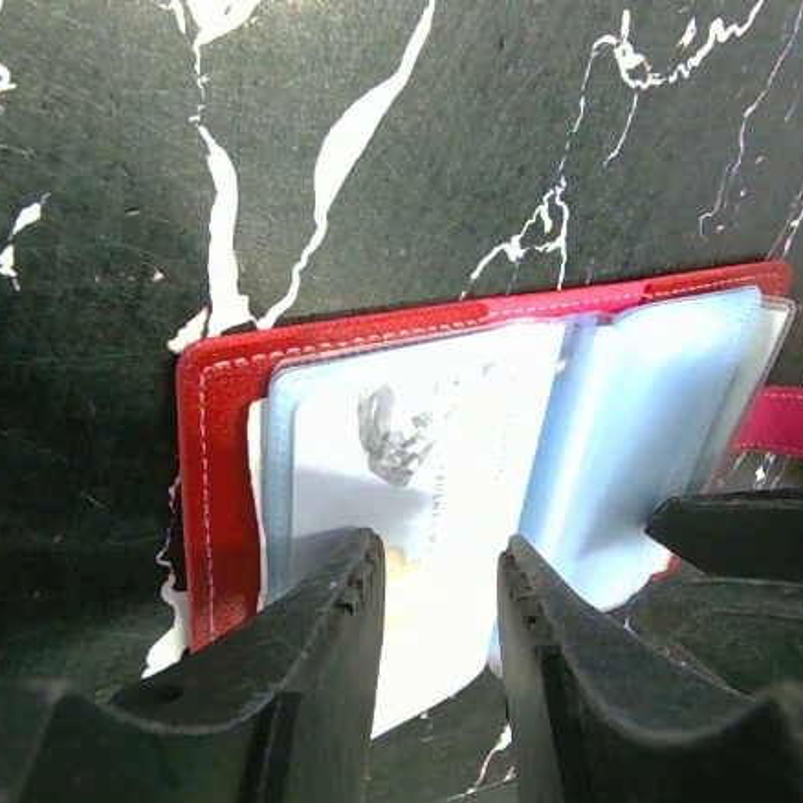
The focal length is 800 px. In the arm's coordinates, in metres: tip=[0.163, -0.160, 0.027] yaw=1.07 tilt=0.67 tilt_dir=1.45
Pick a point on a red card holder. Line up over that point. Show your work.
Red card holder: at (800, 422)
Spot straight below the gripper: (410, 518)
Offset right in the image ≈ 0.136 m
Offset up in the image ≈ -0.030 m, after correcting for the viewing angle (in raw pixels, the point is above the landing spot)
Image right, in the arm's axes = (cos(yaw), sin(yaw)) = (cos(1.07), sin(1.07)) = (0.480, 0.877)
Image up, in the arm's axes = (-sin(yaw), cos(yaw)) = (-0.877, 0.480)
Move = offset right × image right + offset up × image up = 0.136 × (0.480, 0.877) + (-0.030) × (-0.877, 0.480) = (0.092, 0.105) m
Target = tip + move = (0.163, -0.160) + (0.092, 0.105) = (0.255, -0.055) m
Length of the move = √(0.092² + 0.105²) = 0.140 m
Lined up already (within 0.02 m)? 0.140 ≥ 0.02, so no
